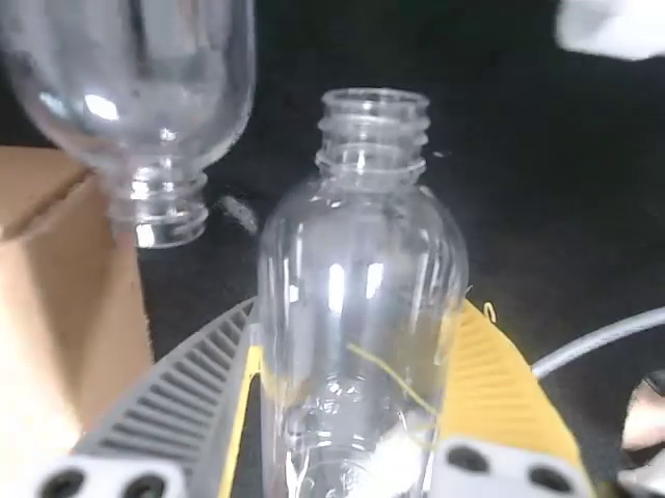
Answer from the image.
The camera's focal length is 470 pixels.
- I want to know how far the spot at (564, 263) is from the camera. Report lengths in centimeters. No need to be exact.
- That's 15 centimeters.
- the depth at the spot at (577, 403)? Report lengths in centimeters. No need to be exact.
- It's roughly 17 centimeters from the lens.
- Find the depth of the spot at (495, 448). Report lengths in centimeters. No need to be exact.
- The depth is 8 centimeters.
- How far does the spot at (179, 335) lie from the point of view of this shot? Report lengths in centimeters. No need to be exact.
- Its depth is about 16 centimeters.
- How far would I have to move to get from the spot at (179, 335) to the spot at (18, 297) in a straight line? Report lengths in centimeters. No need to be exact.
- About 8 centimeters.
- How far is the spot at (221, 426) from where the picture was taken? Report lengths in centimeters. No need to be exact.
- 9 centimeters.
